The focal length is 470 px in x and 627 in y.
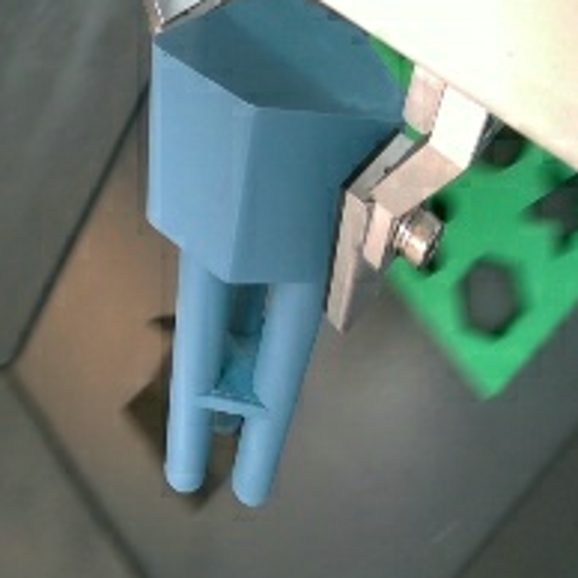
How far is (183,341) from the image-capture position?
0.543 ft

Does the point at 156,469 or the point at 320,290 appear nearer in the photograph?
the point at 320,290

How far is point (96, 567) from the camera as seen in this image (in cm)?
51.8

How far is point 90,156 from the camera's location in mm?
529

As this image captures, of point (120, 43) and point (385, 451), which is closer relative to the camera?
point (385, 451)

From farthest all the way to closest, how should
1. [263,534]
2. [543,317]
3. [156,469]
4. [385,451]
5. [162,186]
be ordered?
[156,469] → [263,534] → [385,451] → [543,317] → [162,186]

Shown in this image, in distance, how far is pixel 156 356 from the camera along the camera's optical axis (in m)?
0.53

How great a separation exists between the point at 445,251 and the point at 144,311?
0.33m

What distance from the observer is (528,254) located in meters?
0.38

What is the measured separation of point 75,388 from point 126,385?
7.7 cm

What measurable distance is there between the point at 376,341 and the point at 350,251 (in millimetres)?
339

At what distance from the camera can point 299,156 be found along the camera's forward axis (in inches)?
4.92

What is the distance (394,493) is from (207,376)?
334 millimetres

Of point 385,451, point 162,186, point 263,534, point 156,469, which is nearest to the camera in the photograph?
point 162,186

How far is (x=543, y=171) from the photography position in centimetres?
37.5

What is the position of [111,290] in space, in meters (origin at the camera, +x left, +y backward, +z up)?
(0.214, -0.544, -0.001)

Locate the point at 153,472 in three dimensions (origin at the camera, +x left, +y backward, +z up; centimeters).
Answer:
(15.9, -52.9, -16.1)

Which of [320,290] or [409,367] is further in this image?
[409,367]

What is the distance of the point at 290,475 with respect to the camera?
1.582 ft

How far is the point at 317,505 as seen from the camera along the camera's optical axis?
1.556 feet

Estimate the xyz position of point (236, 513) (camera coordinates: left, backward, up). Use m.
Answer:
(0.057, -0.499, -0.184)

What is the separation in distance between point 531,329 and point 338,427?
18.5 centimetres

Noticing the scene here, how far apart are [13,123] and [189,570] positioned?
0.43m
